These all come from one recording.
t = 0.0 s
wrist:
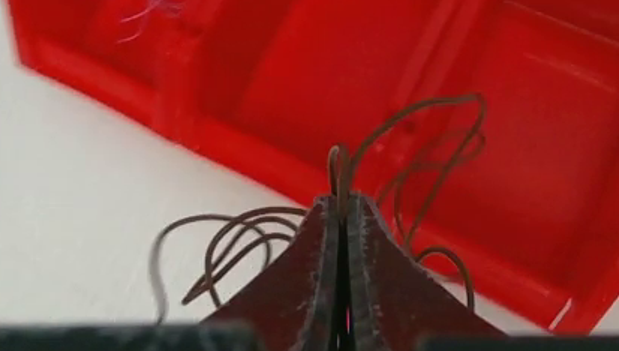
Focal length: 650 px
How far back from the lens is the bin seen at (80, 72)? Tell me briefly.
Estimated at 15.1 inches.
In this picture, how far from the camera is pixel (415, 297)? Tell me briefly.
The depth is 3.4 inches.
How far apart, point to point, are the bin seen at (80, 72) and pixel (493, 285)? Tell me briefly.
About 10.3 inches apart.
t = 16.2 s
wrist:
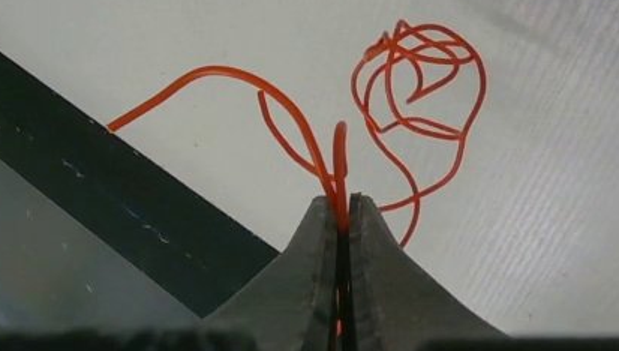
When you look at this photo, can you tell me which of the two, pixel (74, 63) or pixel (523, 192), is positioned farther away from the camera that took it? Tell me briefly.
It's pixel (74, 63).
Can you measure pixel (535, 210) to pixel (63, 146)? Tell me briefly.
It comes to 14.7 inches.
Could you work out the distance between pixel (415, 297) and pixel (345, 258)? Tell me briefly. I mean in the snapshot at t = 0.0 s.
I get 0.8 inches.
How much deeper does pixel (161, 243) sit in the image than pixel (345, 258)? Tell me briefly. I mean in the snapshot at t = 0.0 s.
By about 11.5 inches.
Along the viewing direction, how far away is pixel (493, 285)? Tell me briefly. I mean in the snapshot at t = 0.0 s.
Around 12.6 inches.
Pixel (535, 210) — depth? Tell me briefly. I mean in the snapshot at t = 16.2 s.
Pixel (535, 210) sits about 11.1 inches away.
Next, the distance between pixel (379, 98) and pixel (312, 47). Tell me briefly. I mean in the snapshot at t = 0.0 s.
It's about 2.1 inches.
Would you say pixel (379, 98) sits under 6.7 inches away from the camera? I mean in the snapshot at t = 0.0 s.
No.
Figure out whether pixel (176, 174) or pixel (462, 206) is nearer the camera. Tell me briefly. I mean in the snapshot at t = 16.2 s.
Closer: pixel (462, 206)
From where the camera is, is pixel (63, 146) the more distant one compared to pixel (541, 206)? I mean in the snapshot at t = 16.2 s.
Yes.
